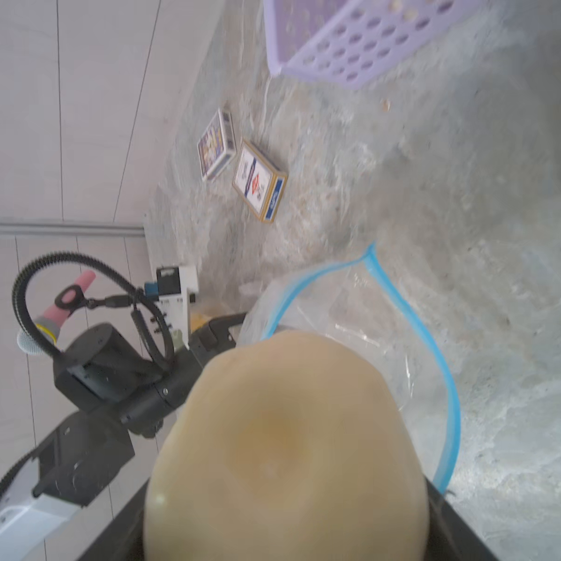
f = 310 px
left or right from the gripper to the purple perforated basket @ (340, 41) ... right
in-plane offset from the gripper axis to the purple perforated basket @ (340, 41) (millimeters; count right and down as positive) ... 33, -134
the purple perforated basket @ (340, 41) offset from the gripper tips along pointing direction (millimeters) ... 185
